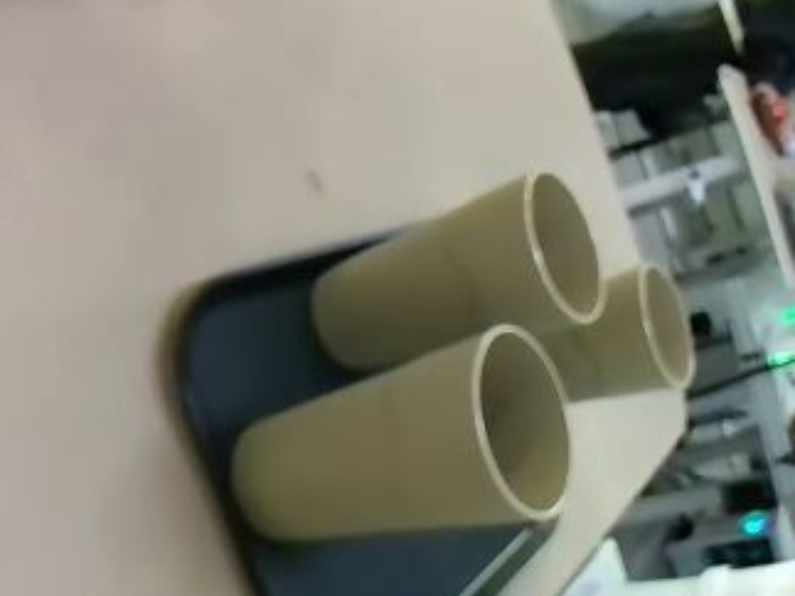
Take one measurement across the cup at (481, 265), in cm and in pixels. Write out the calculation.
Physical size ≈ 17.0 cm
Endpoints: (312, 303), (594, 241)
Size in the image = √((594 − 312)² + (303 − 241)²) = 289 px
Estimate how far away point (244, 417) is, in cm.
47.4
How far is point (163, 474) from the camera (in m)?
0.42
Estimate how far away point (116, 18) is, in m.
0.45
